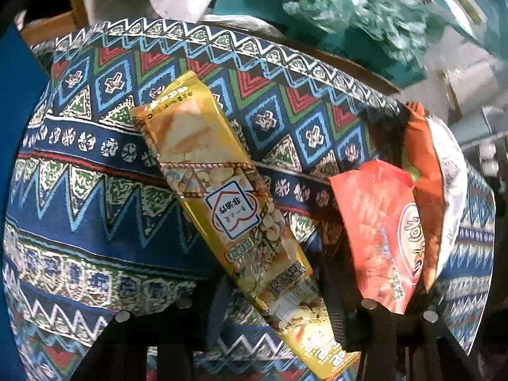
Cutting the print down the middle and keeping only the right piece, would you still have most of the red-orange snack bag @ (375, 198)? -> Yes.
After spinning the image a half circle, would the red-orange snack bag @ (375, 198) lie left or right of centre? -> Left.
The patterned cloth @ (98, 238) would fall on which page of a book spread, left or right, if the image is printed as-is? -> Left.
